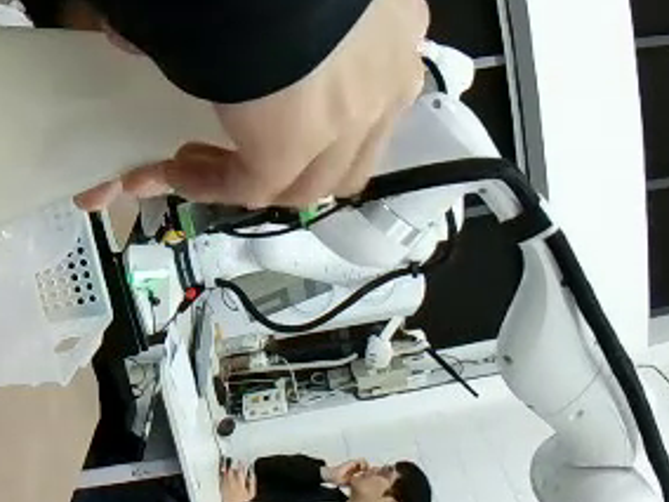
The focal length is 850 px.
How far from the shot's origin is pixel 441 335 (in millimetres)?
5110

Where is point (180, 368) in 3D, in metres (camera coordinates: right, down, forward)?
(-0.385, 0.293, 2.097)

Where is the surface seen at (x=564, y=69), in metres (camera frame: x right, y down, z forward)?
(1.179, -0.938, 4.217)

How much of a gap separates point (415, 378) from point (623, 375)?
4311 mm

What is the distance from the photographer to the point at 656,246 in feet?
15.66

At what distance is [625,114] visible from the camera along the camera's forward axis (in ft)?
14.24

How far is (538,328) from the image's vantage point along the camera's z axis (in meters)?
0.76

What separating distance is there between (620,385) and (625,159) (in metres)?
3.96

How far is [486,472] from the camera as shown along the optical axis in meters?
4.18

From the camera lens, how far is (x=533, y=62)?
164.45 inches

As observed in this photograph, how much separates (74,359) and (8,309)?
89 millimetres

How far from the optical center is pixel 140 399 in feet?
8.69

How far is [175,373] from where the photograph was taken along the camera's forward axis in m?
2.00

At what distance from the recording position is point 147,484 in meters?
2.38

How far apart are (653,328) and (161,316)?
3794 mm

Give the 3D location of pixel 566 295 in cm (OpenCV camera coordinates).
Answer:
(20.9, 3.7, 75.0)

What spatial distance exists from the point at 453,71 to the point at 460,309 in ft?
10.55
